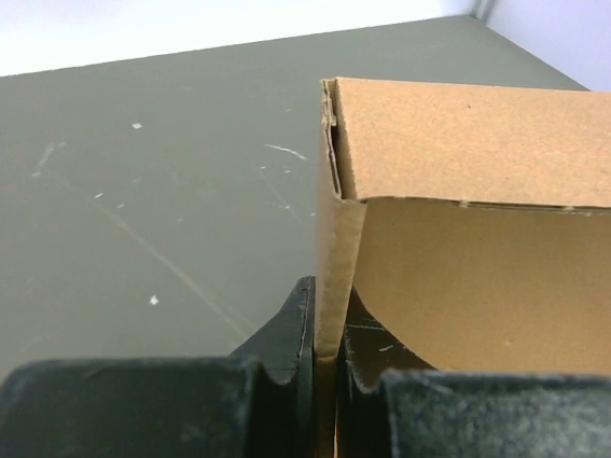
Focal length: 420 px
Between the point at (170, 287) and the point at (307, 125), the one lying at greater depth is the point at (307, 125).
The point at (108, 57) has a depth from the camera of 17.7 inches.
The 3D distance between the point at (605, 241) and the point at (527, 106) comes to 3.5 inches.
The distance from the camera to the point at (605, 241) is 6.1 inches.
When the point at (527, 106) and the point at (245, 302) are compared by distance to the camera, the closer is the point at (527, 106).
